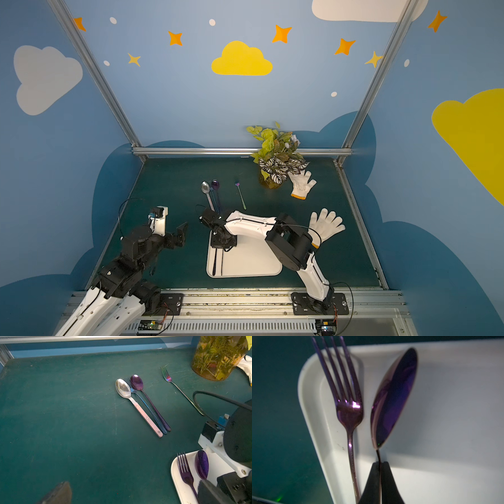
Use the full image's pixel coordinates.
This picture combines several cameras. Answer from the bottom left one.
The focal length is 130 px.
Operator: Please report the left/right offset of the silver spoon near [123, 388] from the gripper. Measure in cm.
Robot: 3.3 cm left.
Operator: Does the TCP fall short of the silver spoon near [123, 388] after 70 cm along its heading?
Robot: Nope.
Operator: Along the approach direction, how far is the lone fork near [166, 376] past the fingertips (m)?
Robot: 0.390 m.
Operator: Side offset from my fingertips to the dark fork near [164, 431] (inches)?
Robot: 2.9 in right.
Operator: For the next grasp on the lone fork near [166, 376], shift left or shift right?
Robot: Right.
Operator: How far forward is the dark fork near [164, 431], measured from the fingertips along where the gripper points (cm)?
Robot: 20.7 cm.
